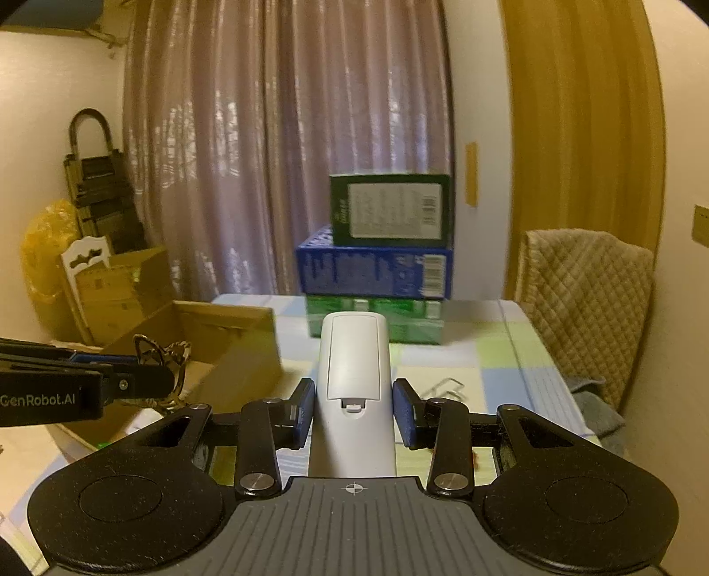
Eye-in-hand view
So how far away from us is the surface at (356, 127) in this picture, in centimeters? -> 138.8cm
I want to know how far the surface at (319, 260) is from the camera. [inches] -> 23.4in
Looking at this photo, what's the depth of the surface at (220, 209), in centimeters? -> 164.8cm
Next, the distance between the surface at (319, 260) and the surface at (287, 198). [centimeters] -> 106.4cm
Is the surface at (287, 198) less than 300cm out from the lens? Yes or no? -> Yes
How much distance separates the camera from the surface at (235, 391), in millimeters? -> 407mm
